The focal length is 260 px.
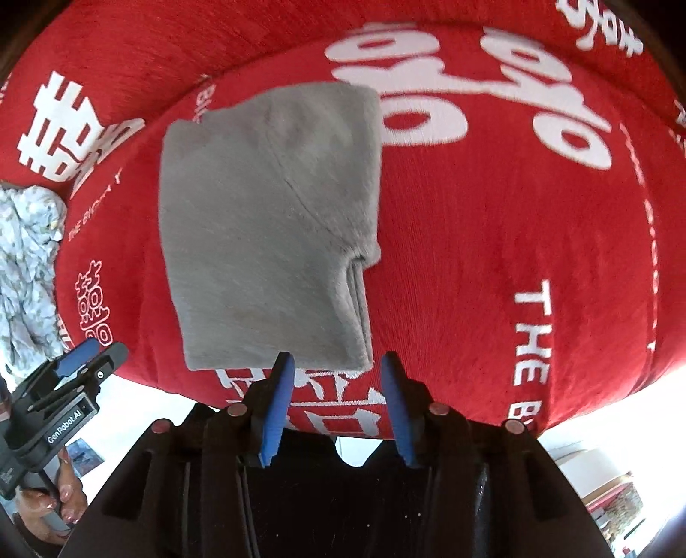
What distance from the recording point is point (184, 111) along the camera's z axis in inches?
11.03

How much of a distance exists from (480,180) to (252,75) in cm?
30.5

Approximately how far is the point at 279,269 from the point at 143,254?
26.6 cm

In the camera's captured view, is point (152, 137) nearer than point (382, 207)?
No

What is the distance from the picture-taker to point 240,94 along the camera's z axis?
0.255 m

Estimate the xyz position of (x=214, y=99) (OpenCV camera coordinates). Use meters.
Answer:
(-0.172, -0.259, 0.266)

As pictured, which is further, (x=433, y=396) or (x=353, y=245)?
(x=433, y=396)

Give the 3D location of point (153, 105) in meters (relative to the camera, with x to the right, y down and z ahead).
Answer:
(-0.302, -0.296, 0.270)

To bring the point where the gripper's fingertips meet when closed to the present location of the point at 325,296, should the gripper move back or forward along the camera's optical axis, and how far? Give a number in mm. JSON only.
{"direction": "forward", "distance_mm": 64}

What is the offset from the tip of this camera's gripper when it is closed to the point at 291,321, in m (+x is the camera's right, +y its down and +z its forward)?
(-0.039, -0.010, 0.077)

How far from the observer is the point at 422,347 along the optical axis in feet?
0.712

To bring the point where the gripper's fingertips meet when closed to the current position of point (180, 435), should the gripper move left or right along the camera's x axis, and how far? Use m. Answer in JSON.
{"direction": "left", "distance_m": 0.053}

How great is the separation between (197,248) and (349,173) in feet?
0.471

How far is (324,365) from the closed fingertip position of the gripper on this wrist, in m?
0.084

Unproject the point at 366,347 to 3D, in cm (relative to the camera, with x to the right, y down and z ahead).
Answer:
(2.1, 4.6, 20.1)

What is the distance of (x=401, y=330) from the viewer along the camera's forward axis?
219 mm

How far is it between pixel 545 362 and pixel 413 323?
14.0 cm

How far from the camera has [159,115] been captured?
300mm

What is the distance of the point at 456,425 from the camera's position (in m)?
0.068

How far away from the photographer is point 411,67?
8.01 inches

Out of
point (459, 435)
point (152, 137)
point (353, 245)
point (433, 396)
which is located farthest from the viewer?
point (152, 137)

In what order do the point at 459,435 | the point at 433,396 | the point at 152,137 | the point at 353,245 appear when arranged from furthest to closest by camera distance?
1. the point at 152,137
2. the point at 433,396
3. the point at 353,245
4. the point at 459,435

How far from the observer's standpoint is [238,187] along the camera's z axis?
0.197 meters

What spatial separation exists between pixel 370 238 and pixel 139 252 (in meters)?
0.344

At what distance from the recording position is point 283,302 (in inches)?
8.07

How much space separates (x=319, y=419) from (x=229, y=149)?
0.289 m

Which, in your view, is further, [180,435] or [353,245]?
[353,245]
